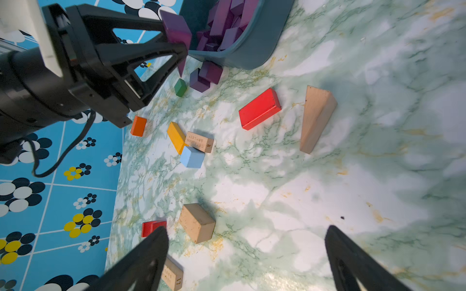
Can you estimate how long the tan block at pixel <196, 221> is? 2.5 inches
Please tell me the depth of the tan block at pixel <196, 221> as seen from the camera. 9.5 inches
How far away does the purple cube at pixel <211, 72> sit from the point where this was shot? 11.6 inches
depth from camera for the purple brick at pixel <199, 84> 12.4 inches
